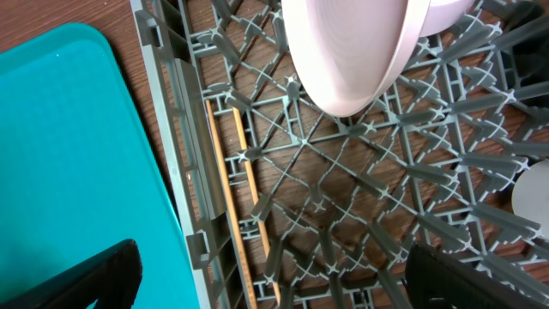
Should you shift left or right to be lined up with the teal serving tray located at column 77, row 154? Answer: Left
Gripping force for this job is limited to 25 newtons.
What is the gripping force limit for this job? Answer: The gripping force limit is 25 newtons.
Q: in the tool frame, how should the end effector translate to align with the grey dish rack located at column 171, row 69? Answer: Left 9 centimetres, then up 3 centimetres
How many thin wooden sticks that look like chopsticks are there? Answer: There are two thin wooden sticks.
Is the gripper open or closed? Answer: It is open.
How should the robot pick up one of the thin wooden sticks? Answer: Grip it gently near the middle and lift it slowly so it doesn't catch on the grid around it.
